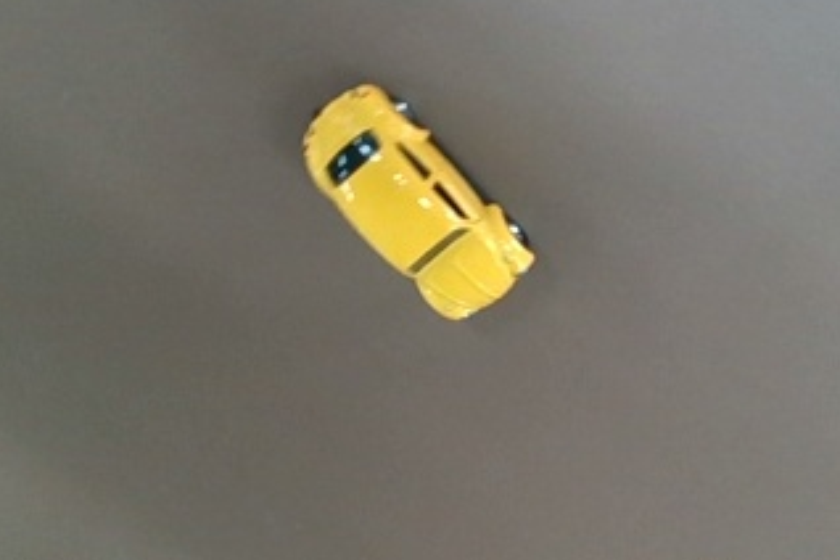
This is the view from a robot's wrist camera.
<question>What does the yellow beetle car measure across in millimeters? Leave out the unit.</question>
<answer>46</answer>
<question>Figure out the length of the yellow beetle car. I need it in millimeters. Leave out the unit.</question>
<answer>105</answer>
